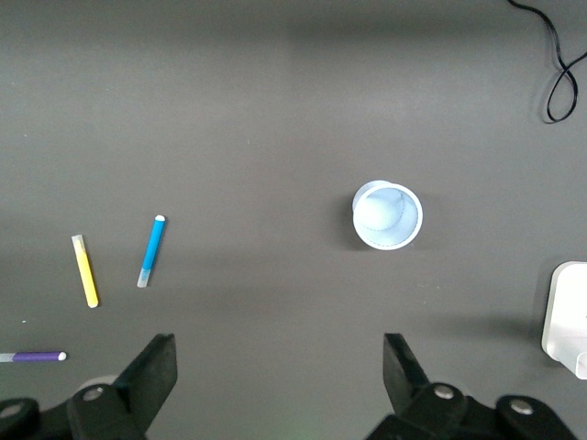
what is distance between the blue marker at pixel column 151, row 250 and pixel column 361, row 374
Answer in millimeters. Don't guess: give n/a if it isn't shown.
~424 mm

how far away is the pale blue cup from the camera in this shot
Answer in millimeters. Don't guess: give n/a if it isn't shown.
555 mm or so.

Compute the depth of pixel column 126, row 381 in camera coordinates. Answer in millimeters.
I'd estimate 115 mm.

